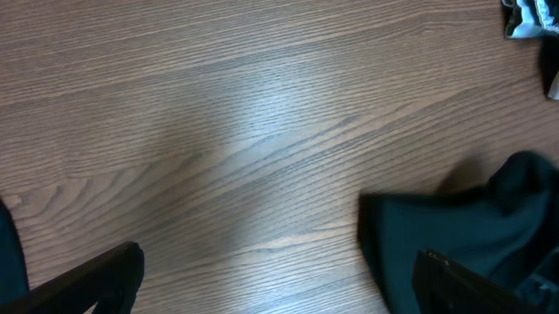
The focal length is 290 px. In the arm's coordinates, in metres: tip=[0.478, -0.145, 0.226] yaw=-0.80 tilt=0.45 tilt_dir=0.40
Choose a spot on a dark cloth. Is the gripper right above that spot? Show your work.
Dark cloth: at (490, 226)
Where the gripper would land: (244, 178)
Offset right in the picture ≈ 0.271 m
Offset up in the picture ≈ -0.050 m
Picture right, in the arm's axes = (cos(yaw), sin(yaw)) = (cos(-0.80), sin(-0.80)) = (0.697, -0.717)
Picture up, in the arm's axes = (-sin(yaw), cos(yaw)) = (0.717, 0.697)
Move = offset right × picture right + offset up × picture up = 0.271 × (0.697, -0.717) + (-0.050) × (0.717, 0.697) = (0.153, -0.229) m
Goal = tip + move = (0.478, -0.145) + (0.153, -0.229) = (0.631, -0.374) m
Length of the move = √(0.153² + (-0.229)²) = 0.275 m
Lined up (within 0.02 m)? 0.275 ≥ 0.02, so no
